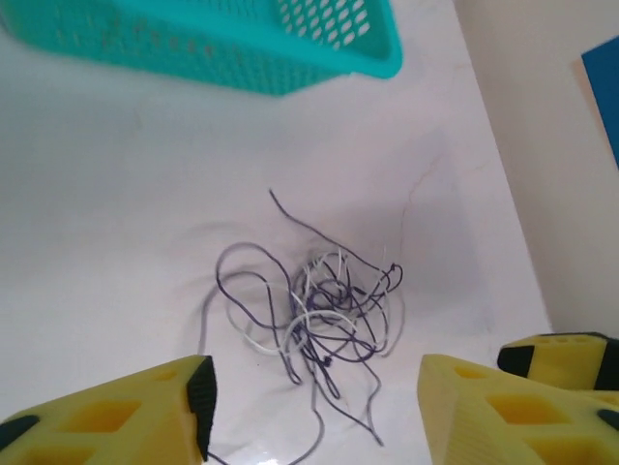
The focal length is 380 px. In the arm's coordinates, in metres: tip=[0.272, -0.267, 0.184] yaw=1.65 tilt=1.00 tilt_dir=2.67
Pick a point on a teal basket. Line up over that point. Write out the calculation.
Teal basket: at (278, 47)
Going straight down, the gripper lands at: (132, 372)
Error right in the picture ≈ 0.021 m
Error up in the picture ≈ 0.162 m
Picture right, in the arm's axes = (cos(yaw), sin(yaw)) = (cos(1.65), sin(1.65)) = (-0.079, 0.997)
Picture up, in the arm's axes = (-sin(yaw), cos(yaw)) = (-0.997, -0.079)
Move = error right × picture right + error up × picture up = 0.021 × (-0.079, 0.997) + 0.162 × (-0.997, -0.079) = (-0.163, 0.008) m
Goal = tip + move = (0.272, -0.267) + (-0.163, 0.008) = (0.109, -0.259) m
Length of the move = √((-0.163)² + 0.008²) = 0.163 m
Lined up before moving (within 0.02 m)? 0.163 ≥ 0.02, so no
